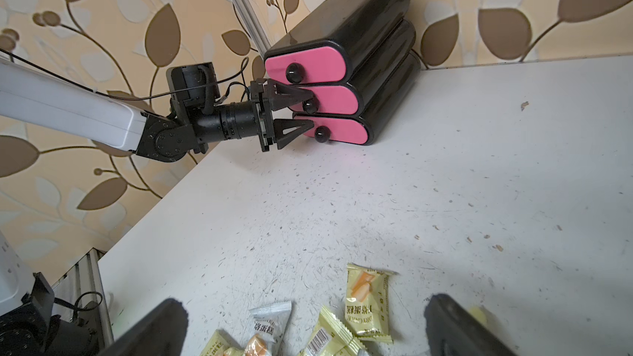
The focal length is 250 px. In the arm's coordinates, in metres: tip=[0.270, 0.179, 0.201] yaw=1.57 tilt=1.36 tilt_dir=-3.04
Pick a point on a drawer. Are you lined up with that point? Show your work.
Drawer: at (344, 22)
Going straight down, the gripper lands: below the image
Offset right in the image ≈ 0.065 m
Offset up in the image ≈ 0.371 m
Image right, in the arm's axes = (cos(yaw), sin(yaw)) = (cos(1.57), sin(1.57)) = (0.001, 1.000)
Image up, in the arm's axes = (-sin(yaw), cos(yaw)) = (-1.000, 0.001)
Move = offset right * image right + offset up * image up = 0.065 * (0.001, 1.000) + 0.371 * (-1.000, 0.001) = (-0.371, 0.065) m
Target = tip + move = (0.270, 0.179) + (-0.371, 0.065) = (-0.101, 0.244) m
Distance to move = sqrt((-0.371)^2 + 0.065^2) = 0.377 m
Lined up (within 0.02 m)? 0.377 >= 0.02, so no
